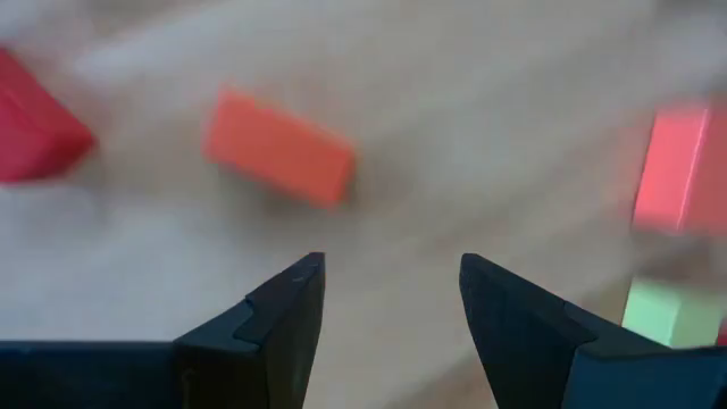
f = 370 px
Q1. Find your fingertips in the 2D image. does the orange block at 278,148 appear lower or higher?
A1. higher

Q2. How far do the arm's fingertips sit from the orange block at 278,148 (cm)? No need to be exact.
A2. 8

